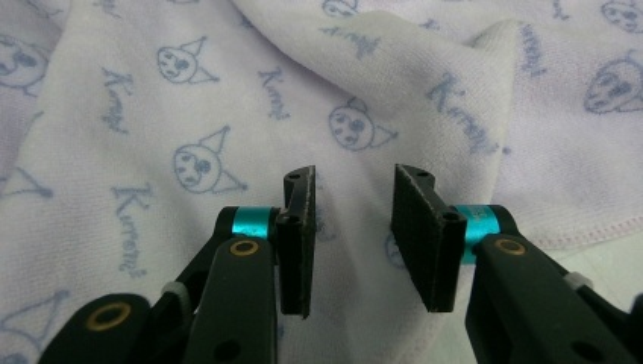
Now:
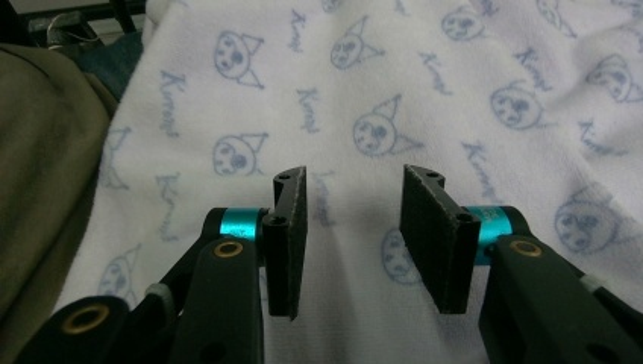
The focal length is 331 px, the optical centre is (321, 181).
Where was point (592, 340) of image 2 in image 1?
on the gripper
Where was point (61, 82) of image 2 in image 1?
out of view
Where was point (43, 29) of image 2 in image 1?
out of view
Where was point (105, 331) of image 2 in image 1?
on the gripper
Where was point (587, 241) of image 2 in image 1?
hidden
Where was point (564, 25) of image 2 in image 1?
out of view
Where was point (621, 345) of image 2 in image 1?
on the gripper
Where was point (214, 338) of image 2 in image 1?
on the gripper
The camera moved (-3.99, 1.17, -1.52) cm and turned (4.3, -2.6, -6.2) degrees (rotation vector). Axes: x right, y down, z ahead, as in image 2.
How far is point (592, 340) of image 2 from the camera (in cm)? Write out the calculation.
In image 1: it moves with the camera, so can't triangulate
Estimated depth: about 4.7 cm
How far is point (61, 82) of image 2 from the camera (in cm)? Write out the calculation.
In image 1: out of view, so can't triangulate
Estimated depth: about 24.4 cm
